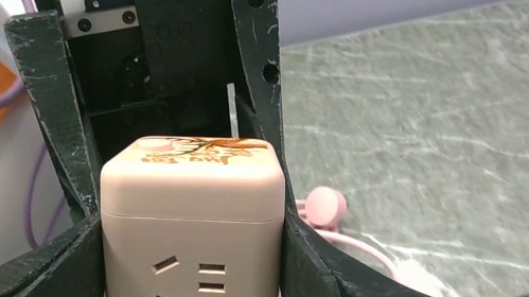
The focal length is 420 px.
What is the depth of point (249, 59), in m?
0.180
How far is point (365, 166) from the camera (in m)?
0.455
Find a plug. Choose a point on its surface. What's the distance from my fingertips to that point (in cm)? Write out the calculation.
Where the fingertips would meet: pixel (192, 219), depth ≈ 14.9 cm
Plug: pixel (193, 206), depth ≈ 12.2 cm
Ahead = object depth - fingertip depth = 12.2 - 14.9 = -2.7 cm
Right of the fingertips ≈ 0.1 cm
Down from the fingertips ≈ -0.7 cm
Distance = √(ahead² + right² + down²) = √((-2.7)² + 0.1² + (-0.7)²) = 2.8 cm
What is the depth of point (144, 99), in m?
0.208
